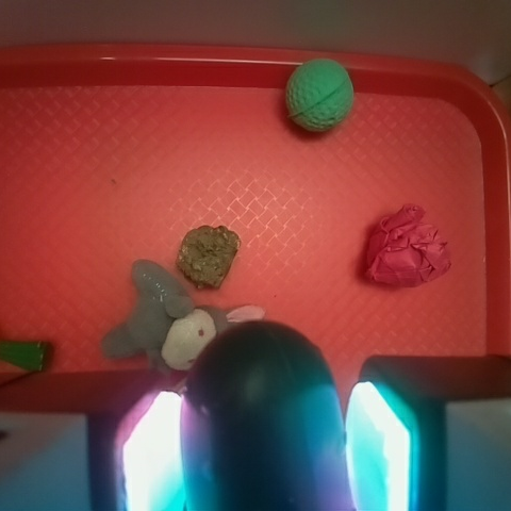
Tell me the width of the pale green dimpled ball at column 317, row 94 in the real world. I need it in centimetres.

That'd be about 3.8 centimetres.

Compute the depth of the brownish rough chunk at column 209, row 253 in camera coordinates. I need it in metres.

That's 0.190 metres.

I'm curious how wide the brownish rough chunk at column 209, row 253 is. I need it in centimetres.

The brownish rough chunk at column 209, row 253: about 2.9 centimetres.

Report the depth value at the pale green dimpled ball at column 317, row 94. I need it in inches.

About 7.3 inches.

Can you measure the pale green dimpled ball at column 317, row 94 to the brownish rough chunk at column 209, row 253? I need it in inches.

They're about 4.1 inches apart.

